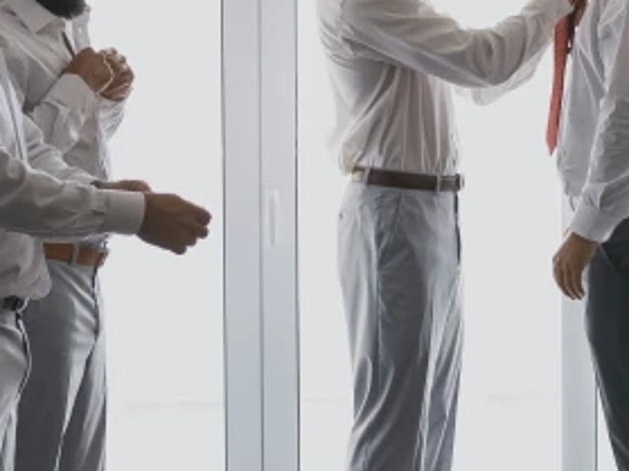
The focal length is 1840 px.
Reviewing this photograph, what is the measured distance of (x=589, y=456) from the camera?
4591 millimetres

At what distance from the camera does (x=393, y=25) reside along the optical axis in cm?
393

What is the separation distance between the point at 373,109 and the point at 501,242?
0.71m

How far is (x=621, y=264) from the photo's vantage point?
386 cm

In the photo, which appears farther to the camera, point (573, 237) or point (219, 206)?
point (219, 206)

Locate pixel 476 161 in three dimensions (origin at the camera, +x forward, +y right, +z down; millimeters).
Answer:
(4606, 406, -186)

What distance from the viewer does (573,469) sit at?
4.60 m

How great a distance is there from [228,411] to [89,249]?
1065 mm

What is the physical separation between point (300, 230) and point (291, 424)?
0.48 metres

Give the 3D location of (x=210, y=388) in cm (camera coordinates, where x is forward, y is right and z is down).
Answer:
(461, -25, 38)

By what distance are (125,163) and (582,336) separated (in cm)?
120

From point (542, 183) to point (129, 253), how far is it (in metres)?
1.05

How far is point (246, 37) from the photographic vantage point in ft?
14.8

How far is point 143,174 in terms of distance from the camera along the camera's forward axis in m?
4.49

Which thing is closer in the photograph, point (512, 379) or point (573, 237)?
point (573, 237)

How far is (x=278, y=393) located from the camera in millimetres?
4562

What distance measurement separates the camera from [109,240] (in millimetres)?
3938

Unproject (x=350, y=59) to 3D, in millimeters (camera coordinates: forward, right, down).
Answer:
(4084, 80, -389)

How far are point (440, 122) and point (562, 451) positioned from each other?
3.32 ft

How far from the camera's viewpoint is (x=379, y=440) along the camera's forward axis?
4.05 metres
